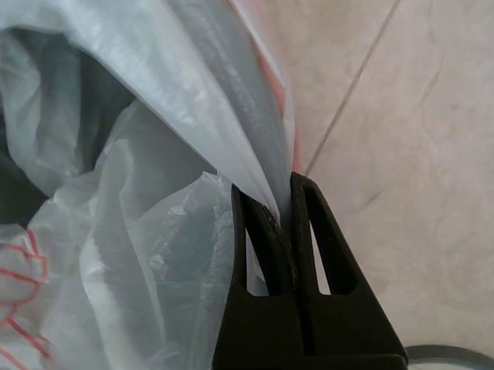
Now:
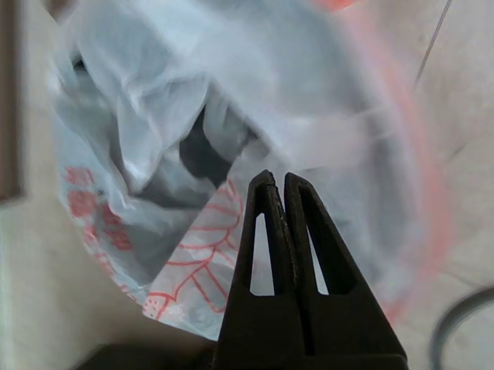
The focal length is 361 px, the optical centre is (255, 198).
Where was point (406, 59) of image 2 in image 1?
[329, 89]
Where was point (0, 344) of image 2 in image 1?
out of view
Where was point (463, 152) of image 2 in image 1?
[377, 200]
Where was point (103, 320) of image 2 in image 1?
out of view
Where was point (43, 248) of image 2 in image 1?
out of view
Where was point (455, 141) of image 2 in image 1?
[371, 187]
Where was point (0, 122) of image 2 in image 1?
out of view
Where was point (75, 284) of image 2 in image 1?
out of view
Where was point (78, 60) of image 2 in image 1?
out of view
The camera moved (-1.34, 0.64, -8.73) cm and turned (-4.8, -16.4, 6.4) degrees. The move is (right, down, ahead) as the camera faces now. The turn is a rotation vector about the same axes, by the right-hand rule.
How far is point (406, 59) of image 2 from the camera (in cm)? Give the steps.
In image 1: (329, 89)
Lens distortion: small
With the camera's turn undone = (329, 89) rotated by (4.8, 16.4, -6.4) degrees = (434, 26)
Parallax in y = 26 - 59 = -33 px
Pixels from centre = 26 - 198 = -172 px
Depth = (focal length · move down - pixels from centre · move ahead) / parallax = (361 · 0.64 - (-172) · (-8.73)) / (-33) = (231.04 - 1501.56) / (-33) = -1270.52 / (-33) = 38.5 cm
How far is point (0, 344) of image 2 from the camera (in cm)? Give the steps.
In image 1: out of view, so can't triangulate
Depth ≈ 91.2 cm
